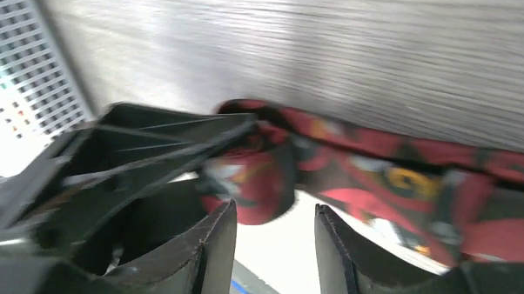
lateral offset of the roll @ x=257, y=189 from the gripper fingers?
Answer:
0.9 centimeters left.
